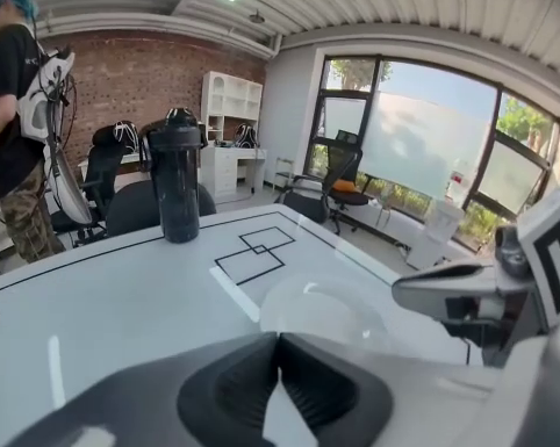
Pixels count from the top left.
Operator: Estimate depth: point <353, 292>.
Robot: 0.23 meters.
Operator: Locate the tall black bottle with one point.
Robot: <179, 180>
